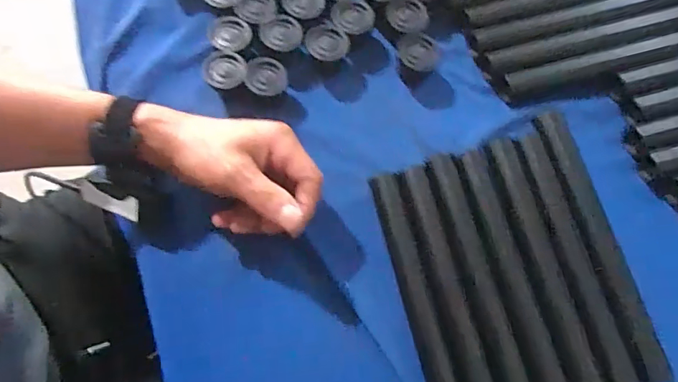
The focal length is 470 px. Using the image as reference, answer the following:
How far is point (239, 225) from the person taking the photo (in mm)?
358

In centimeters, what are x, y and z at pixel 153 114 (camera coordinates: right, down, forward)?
(-13.9, -5.7, 34.8)

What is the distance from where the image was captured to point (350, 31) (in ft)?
1.38

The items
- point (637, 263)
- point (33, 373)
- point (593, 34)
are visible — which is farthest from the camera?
point (593, 34)

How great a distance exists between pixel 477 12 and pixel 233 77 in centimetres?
23.3

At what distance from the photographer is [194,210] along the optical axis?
15.04 inches

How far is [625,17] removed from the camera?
443 mm

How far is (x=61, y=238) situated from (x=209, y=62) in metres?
0.23

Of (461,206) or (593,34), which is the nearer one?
(461,206)

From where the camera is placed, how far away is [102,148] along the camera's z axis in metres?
0.35

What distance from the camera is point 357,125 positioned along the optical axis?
42.0 cm

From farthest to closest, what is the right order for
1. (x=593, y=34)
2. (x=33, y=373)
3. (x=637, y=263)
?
1. (x=593, y=34)
2. (x=637, y=263)
3. (x=33, y=373)

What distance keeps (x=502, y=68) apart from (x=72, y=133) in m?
0.36

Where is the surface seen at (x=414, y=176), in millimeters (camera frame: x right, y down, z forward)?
(62, -12, 392)

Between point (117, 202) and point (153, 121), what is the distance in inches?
3.12

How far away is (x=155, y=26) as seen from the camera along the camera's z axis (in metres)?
0.45

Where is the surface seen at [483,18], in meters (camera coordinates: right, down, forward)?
(0.134, -0.161, 0.437)

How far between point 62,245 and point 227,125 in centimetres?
24.5

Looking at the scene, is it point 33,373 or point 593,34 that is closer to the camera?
point 33,373

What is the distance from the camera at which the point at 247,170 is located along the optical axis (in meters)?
0.33

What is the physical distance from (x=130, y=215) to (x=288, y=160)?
142 mm

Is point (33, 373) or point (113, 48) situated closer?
point (33, 373)

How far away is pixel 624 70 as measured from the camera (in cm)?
42.6
